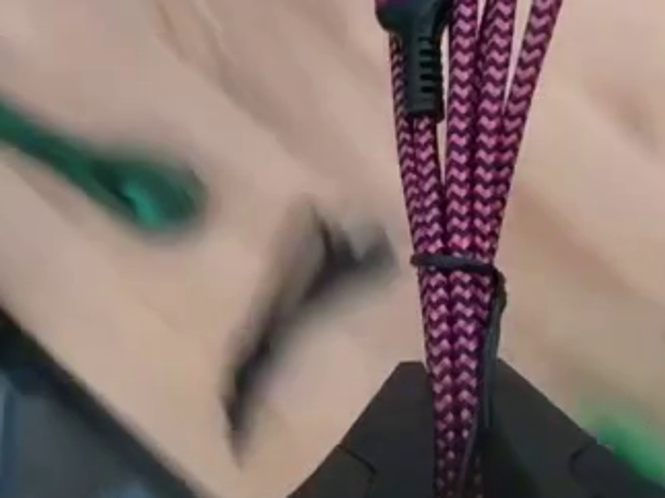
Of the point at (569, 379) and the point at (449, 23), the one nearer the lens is the point at (449, 23).
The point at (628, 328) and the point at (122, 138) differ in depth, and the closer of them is the point at (628, 328).
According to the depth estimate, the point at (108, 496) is 325mm from the camera.
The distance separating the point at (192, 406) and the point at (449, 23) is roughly 257mm.
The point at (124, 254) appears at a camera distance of 316mm.
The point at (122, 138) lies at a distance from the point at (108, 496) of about 171mm.
